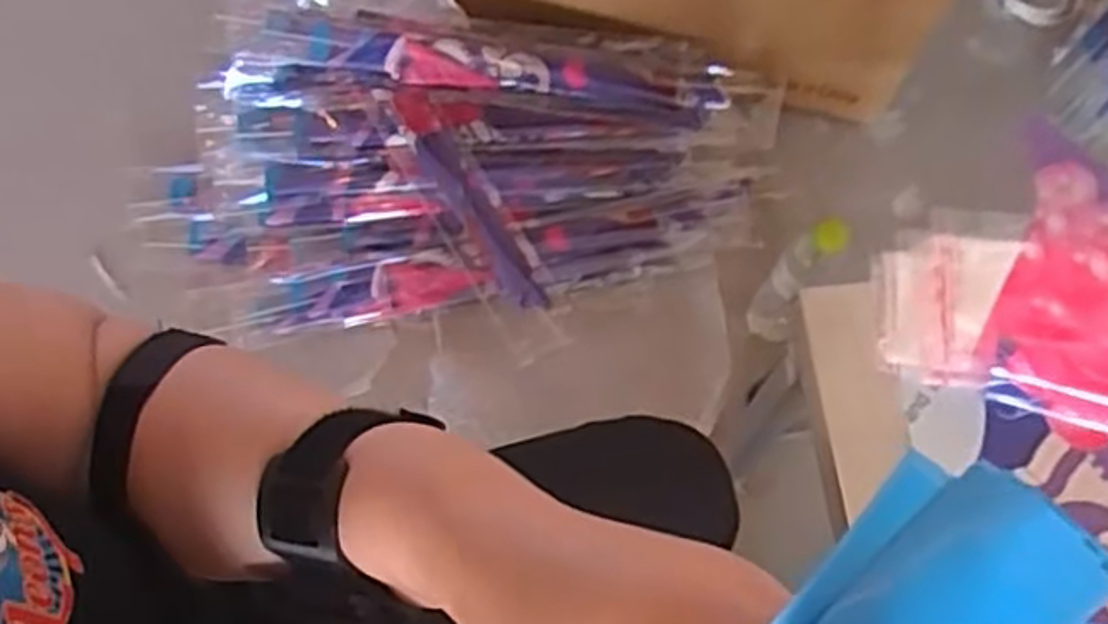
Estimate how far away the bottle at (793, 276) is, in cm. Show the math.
Edges: (837, 217), (758, 337)
Physical size ~ 15.9 cm
Apparent size = sqrt((837 - 758)**2 + (337 - 217)**2) = 144 px
Focal length ~ 1010 px
Distance = focal length * physical size / apparent size = 1010 * 15.9 / 144 = 111.5 cm
